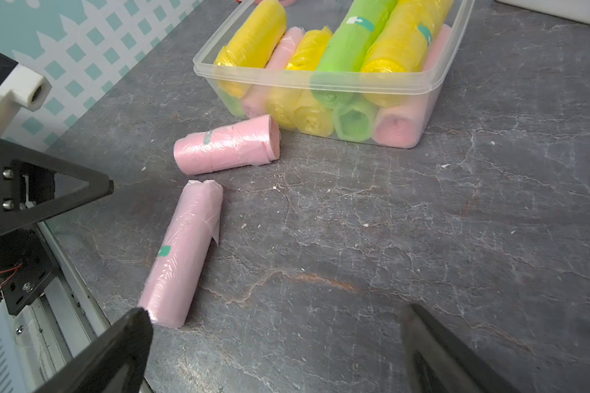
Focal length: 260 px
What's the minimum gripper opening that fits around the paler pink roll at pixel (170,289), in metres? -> Around 0.044 metres, I'd say.
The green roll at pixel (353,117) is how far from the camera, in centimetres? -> I'd estimate 27.6 centimetres.
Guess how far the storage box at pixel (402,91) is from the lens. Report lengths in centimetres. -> The depth is 21.3 centimetres.
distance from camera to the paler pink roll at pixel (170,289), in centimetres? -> It's 24.3 centimetres away.
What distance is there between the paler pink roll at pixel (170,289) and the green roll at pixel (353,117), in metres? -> Roughly 0.239 metres.
